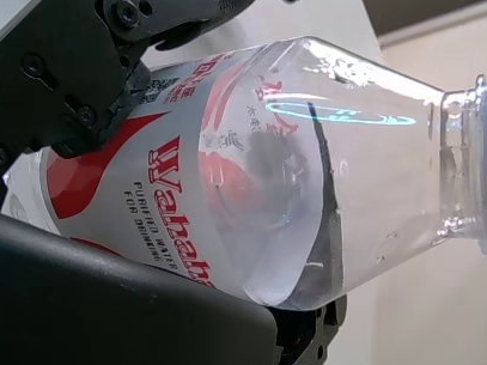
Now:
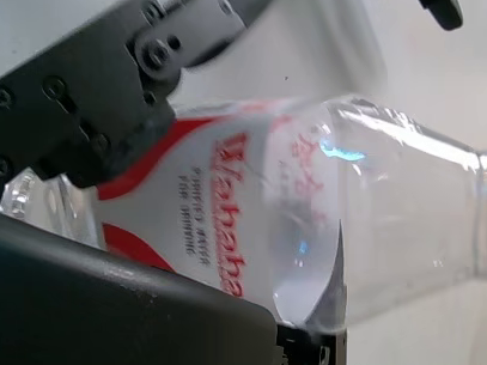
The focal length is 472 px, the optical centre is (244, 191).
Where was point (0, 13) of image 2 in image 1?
out of view
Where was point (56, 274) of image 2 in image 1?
on the gripper
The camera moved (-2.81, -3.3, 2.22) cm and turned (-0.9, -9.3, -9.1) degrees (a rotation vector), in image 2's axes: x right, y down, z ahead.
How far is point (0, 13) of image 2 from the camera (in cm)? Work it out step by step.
In image 1: out of view, so can't triangulate
Estimated depth ≈ 16.0 cm
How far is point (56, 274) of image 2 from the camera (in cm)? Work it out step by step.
In image 1: it moves with the camera, so can't triangulate
Estimated depth ≈ 5.7 cm
